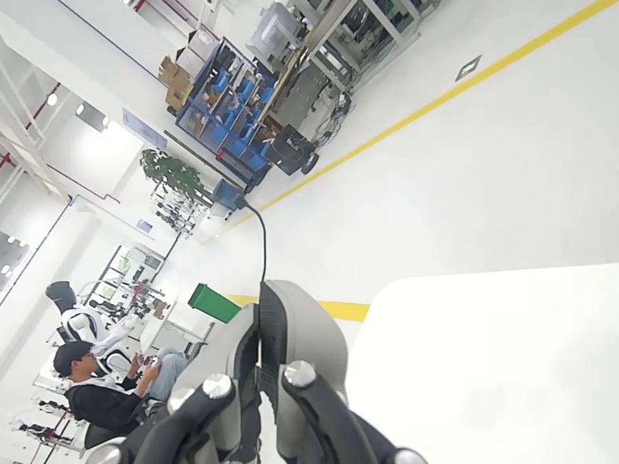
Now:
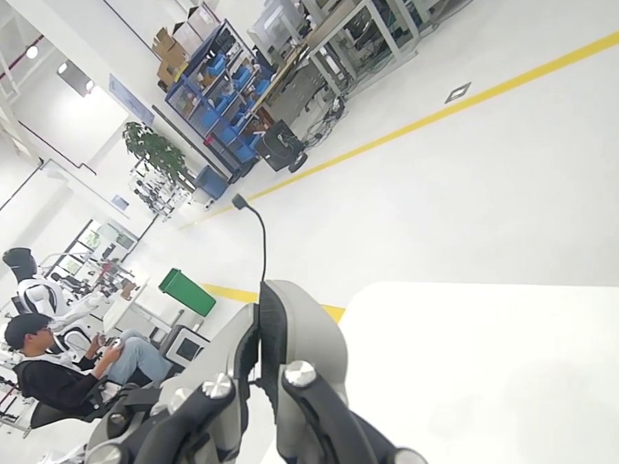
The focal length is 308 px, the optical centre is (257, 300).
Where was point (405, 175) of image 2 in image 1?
[423, 160]
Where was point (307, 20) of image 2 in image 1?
[303, 23]
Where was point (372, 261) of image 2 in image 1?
[397, 252]
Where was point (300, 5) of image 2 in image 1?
[295, 9]
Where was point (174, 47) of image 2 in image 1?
[179, 73]
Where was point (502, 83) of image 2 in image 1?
[516, 50]
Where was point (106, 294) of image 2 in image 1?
[140, 315]
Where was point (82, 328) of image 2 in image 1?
[121, 350]
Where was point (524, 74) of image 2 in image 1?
[539, 37]
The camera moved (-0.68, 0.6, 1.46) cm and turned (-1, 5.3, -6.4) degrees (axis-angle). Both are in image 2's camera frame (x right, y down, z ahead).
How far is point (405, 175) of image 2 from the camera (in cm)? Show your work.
In image 1: (423, 160)
Lens distortion: small
Without the rotation = (423, 160) rotated by (1, -5.3, 6.4) degrees = (403, 177)
Parallax in x = 403 − 405 = -2 px, too small to triangulate
Estimated depth ≈ 184.9 cm
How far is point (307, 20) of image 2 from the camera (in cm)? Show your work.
In image 1: (303, 23)
Lens distortion: small
Without the rotation = (303, 23) rotated by (1, -5.3, 6.4) degrees = (306, 22)
Parallax in y = 22 − 20 = 2 px, too small to triangulate
Estimated depth ≈ 342.6 cm
